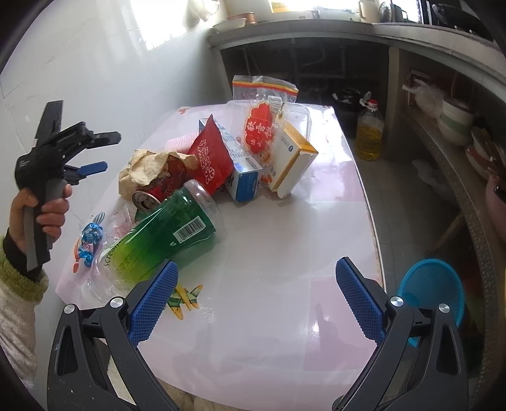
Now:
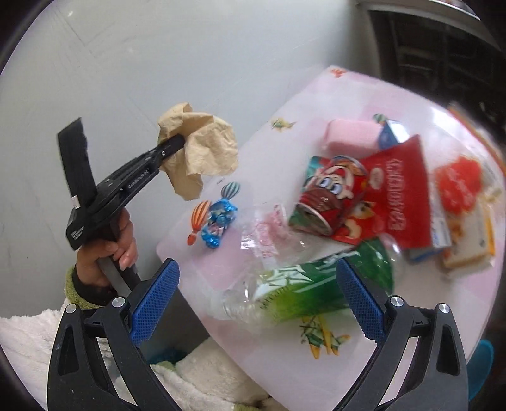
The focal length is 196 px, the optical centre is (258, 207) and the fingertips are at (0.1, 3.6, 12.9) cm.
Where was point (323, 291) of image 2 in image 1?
[149, 231]
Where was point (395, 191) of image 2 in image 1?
[204, 158]
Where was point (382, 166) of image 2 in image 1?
[196, 150]
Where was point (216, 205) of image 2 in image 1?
[86, 227]
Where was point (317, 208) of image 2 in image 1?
[144, 189]
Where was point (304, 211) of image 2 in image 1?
[140, 203]
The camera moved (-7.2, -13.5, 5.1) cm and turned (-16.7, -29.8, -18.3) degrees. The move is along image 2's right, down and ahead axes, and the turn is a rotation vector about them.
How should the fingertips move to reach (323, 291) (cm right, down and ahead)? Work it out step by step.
Match in image 1: (149, 231)
Lens distortion: too large to triangulate
Depth by eye ≈ 16.6 cm
Right of the camera ≈ 6.2 cm
Down from the camera ≈ 8.0 cm
Offset = (right, down, depth) - fingertips = (6.2, 8.0, 16.6) - (0.1, 3.6, 12.9) = (6.1, 4.4, 3.7) cm
Between the fingers? no
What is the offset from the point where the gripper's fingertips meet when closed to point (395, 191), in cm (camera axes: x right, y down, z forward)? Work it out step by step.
Match in image 1: (204, 158)
Lens distortion: noticeable, but triangulation still works here
With the camera's turn undone = (204, 158) rotated by (16.7, 29.8, 18.3) degrees = (339, 89)
Shift in y = 89 - 191 = -102 px
Pixels from centre = 89 - 207 = -118 px
Depth = (focal length · move down - pixels from centre · move ahead) / shift = (196 · (-13.5) - (-118) · 5.1) / (-102) = (-2646 - (-601.8)) / (-102) = -2044.2 / (-102) = 20.0 cm
Right of the camera ≈ 17.1 cm
Down from the camera ≈ -2.0 cm
Offset = (right, down, depth) - fingertips = (17.1, -2.0, 20.0) - (0.1, 3.6, 12.9) = (17.0, -5.6, 7.1) cm
Between the fingers? no
